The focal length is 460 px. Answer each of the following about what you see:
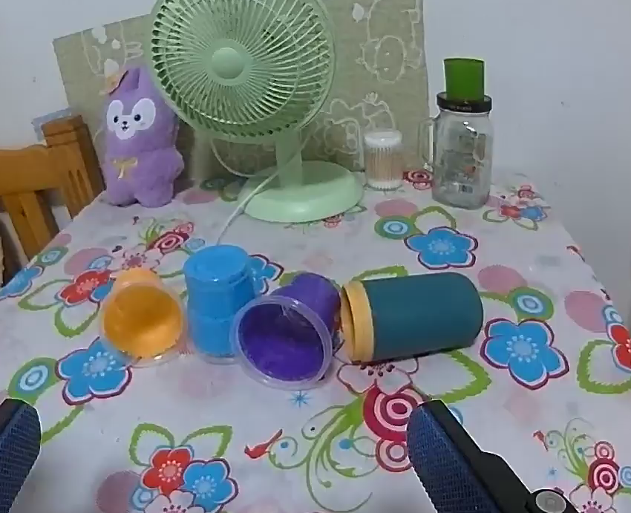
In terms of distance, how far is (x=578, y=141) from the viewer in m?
0.655

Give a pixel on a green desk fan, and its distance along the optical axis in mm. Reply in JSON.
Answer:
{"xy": [249, 80], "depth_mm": 454}

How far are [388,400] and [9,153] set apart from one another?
78.2 centimetres

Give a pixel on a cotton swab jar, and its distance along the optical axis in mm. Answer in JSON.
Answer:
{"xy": [384, 159], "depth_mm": 630}

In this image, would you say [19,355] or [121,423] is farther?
[19,355]

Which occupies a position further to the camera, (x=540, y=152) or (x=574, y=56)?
(x=540, y=152)

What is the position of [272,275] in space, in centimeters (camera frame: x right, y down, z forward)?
(-4.6, 2.0, 48.2)

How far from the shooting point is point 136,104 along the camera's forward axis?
62.1 centimetres

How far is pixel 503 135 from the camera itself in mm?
669

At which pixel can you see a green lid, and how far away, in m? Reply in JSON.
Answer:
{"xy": [465, 79], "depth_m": 0.514}

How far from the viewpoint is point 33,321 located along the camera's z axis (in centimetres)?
42.8

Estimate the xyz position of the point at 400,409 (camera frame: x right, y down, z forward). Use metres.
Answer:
(0.065, 0.110, 0.319)

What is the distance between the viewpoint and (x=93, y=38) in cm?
62.6

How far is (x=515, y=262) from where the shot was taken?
47.1 centimetres

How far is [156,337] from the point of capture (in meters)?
0.385

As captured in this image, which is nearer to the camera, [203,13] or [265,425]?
[265,425]

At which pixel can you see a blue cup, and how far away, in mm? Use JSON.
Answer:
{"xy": [220, 306], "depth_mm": 348}

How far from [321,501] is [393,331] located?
135 millimetres

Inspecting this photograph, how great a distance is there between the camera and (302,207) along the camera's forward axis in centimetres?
58.1

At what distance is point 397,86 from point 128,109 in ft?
1.329

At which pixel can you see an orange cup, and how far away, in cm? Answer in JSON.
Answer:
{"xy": [142, 318], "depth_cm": 38.0}

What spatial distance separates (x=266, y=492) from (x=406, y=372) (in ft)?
0.480

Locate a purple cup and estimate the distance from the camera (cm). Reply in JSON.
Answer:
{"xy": [289, 336], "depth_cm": 37.6}
